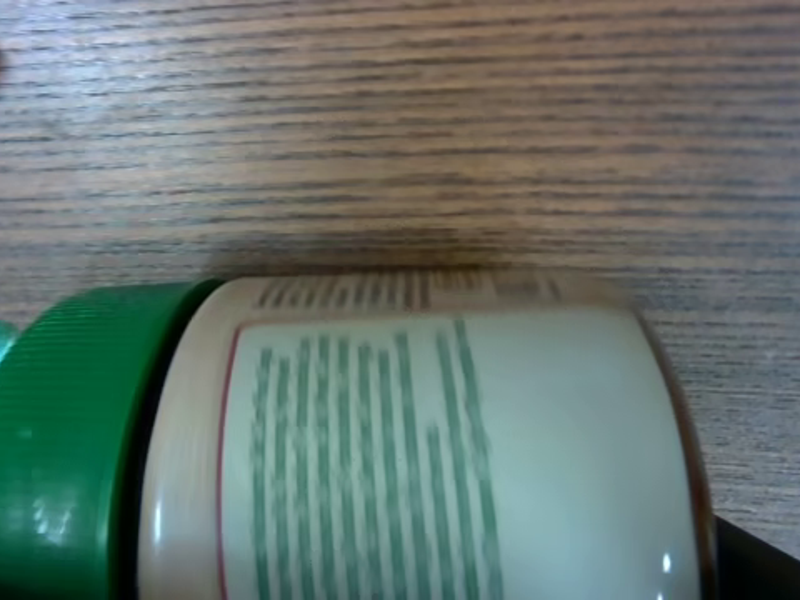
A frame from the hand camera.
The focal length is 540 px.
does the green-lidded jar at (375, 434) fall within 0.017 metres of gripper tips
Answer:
No
